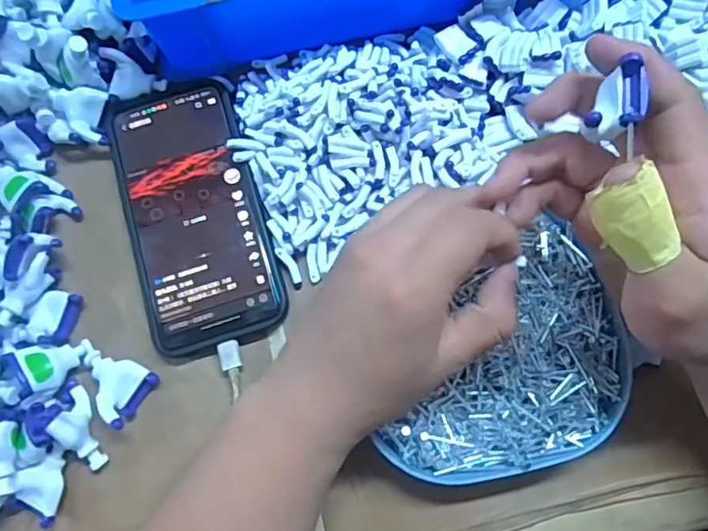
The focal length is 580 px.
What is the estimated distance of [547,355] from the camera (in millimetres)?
298

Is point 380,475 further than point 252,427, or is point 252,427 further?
point 380,475

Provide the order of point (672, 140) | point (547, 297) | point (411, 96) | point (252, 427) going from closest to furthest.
point (672, 140) < point (252, 427) < point (547, 297) < point (411, 96)

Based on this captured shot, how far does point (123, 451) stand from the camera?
33.5 centimetres

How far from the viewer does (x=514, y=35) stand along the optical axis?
1.119ft

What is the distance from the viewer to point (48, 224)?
35.9 centimetres

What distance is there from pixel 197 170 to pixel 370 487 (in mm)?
208

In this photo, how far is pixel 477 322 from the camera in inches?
9.83

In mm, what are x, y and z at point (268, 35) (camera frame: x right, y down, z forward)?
(-55, -147, 370)

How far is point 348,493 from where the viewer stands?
0.32m

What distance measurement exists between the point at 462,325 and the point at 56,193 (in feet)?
0.85

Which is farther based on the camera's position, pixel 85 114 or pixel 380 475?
pixel 85 114

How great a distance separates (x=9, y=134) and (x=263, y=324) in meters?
0.20

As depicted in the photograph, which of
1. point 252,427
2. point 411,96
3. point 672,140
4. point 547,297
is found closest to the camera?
point 672,140

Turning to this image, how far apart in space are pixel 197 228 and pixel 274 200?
0.05m

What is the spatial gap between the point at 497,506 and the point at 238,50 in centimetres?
30.9

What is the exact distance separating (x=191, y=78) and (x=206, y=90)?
1.4 centimetres

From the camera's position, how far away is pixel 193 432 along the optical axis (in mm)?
319

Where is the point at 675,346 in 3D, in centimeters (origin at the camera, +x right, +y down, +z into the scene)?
(12.7, 3.2, 22.7)

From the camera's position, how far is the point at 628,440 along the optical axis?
0.31 m

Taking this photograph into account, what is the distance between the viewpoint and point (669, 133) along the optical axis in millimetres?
212

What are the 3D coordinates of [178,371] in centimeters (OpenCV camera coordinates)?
(-9.9, 5.9, 33.6)

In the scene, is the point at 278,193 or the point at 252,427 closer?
the point at 252,427
